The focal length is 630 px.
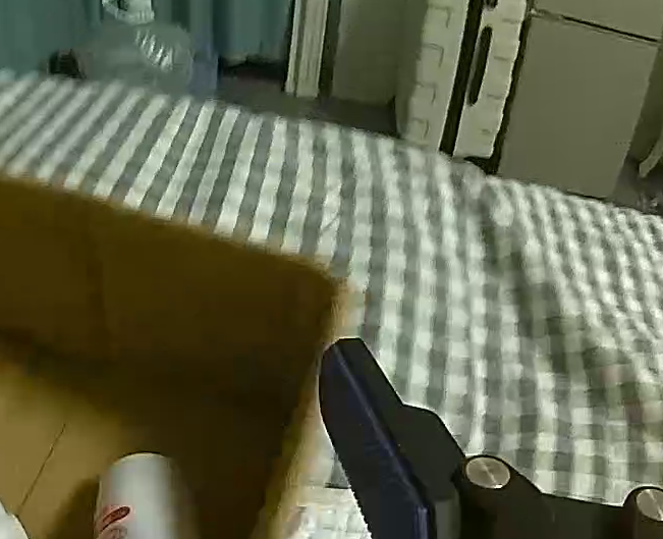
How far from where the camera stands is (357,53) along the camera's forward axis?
200.6 cm

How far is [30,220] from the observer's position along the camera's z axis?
0.193m

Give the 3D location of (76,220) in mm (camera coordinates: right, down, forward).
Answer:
(-81, -15, 189)

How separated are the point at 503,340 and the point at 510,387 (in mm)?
29

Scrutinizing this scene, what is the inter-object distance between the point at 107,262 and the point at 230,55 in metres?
2.023

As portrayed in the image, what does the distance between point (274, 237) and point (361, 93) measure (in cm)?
186.3

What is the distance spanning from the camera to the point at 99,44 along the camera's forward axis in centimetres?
137.8

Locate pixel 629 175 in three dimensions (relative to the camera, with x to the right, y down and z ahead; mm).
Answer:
(1014, -262, 1915)

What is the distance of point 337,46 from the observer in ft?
6.578

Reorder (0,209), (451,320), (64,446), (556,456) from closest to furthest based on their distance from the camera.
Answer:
(0,209) < (64,446) < (556,456) < (451,320)

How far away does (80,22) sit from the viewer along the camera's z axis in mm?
1986

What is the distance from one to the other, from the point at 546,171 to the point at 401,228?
59.88 inches

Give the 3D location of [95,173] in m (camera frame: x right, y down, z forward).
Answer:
(-0.134, -0.054, 0.337)

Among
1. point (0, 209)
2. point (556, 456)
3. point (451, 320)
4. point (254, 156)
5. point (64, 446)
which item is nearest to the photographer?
point (0, 209)

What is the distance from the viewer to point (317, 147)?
39.4 centimetres

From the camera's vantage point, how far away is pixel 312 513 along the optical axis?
0.242 m

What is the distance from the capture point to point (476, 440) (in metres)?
0.276

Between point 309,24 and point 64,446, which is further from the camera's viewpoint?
point 309,24

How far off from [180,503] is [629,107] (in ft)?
5.759

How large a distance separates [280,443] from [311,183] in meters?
0.165

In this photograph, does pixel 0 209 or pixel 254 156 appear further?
pixel 254 156

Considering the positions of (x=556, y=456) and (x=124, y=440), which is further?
(x=556, y=456)

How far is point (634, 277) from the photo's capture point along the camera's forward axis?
0.377 m
